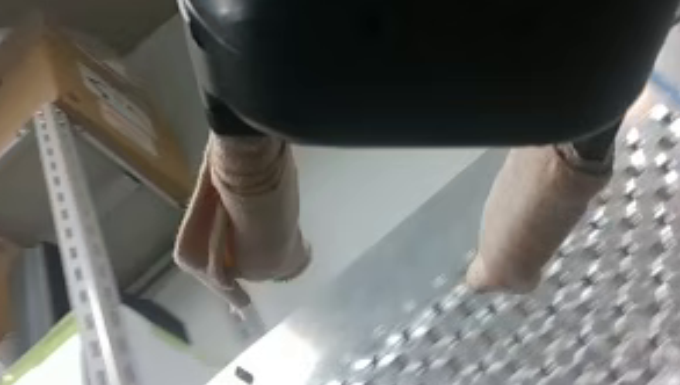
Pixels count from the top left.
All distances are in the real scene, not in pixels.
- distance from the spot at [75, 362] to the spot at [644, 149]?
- Best guess: 73 cm.
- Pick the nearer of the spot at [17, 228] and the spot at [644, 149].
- The spot at [644, 149], by the look of it.
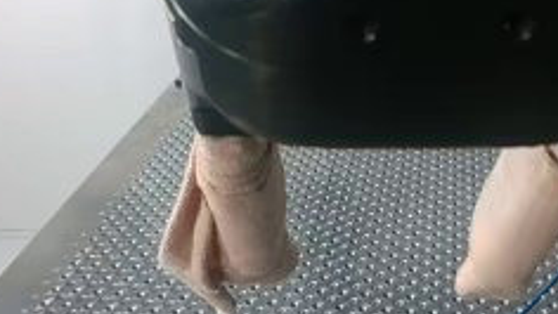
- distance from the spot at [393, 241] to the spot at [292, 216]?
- Best guess: 12 cm.
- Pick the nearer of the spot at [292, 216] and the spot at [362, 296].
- The spot at [362, 296], by the look of it.
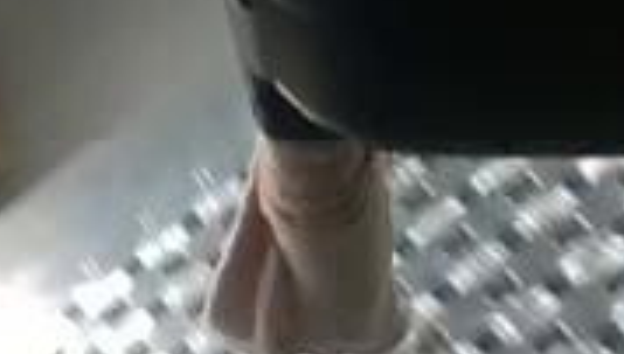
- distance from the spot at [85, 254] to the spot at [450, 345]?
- Best guess: 13 cm.
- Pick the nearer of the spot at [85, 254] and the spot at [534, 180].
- The spot at [534, 180], by the look of it.
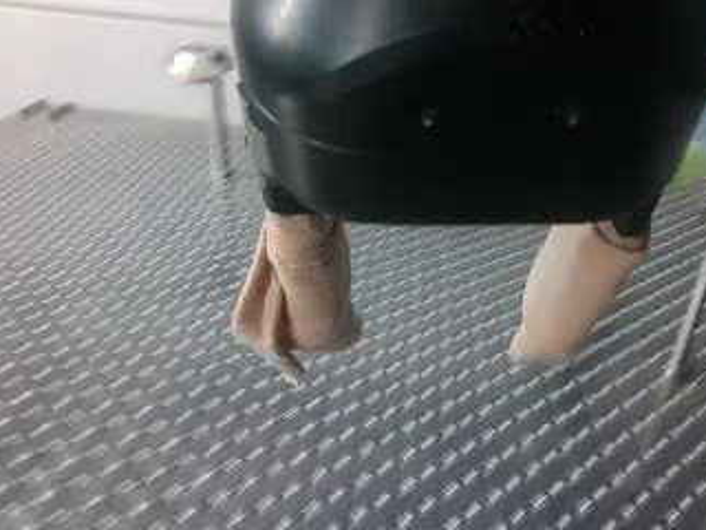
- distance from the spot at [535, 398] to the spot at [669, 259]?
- Best guess: 24 cm.
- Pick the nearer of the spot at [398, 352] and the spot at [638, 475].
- The spot at [638, 475], by the look of it.
